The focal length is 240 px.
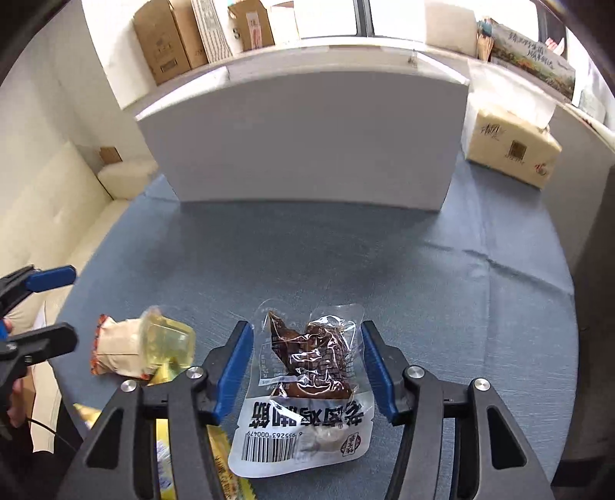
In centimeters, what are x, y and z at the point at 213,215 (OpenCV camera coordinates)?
(-9.1, -5.2, 22.4)

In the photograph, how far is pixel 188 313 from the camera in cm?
16.4

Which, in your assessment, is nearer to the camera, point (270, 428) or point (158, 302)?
point (270, 428)

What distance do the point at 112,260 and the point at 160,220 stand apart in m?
0.081

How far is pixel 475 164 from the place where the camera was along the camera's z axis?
0.717 ft

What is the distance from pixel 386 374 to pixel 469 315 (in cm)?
10.0

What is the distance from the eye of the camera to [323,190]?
0.199 metres

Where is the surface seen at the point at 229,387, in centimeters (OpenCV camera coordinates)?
(-2.7, 4.5, 7.6)

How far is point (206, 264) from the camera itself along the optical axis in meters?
0.189

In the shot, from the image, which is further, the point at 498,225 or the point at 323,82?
the point at 498,225

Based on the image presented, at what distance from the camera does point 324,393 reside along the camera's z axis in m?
0.092

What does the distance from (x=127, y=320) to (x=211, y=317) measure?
3.77 inches

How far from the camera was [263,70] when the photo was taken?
0.847 ft

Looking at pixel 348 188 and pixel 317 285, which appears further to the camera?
pixel 348 188

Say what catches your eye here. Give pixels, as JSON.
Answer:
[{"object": "clear pouch", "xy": [308, 389]}]

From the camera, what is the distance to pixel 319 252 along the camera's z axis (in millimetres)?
177

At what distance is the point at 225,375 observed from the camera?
0.076 meters

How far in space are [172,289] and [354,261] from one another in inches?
5.94
